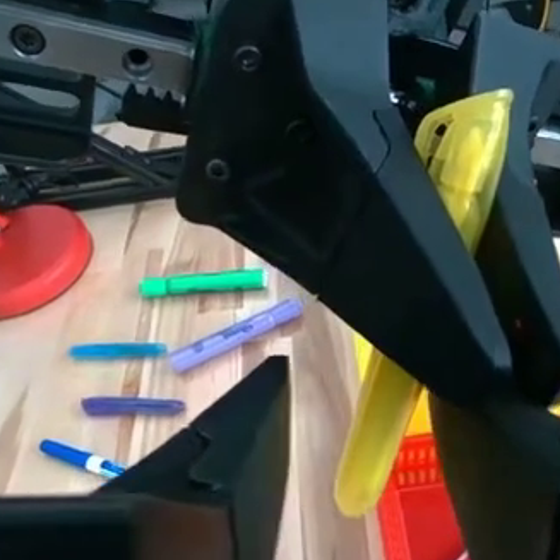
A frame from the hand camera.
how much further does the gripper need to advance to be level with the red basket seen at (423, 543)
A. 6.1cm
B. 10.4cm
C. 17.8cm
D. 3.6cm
C
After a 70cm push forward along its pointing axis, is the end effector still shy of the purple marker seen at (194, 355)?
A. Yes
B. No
B
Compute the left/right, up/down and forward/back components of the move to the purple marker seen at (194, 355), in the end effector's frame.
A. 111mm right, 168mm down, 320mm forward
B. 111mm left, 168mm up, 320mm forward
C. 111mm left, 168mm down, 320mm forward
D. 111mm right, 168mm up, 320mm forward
C
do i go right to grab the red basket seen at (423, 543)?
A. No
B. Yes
B
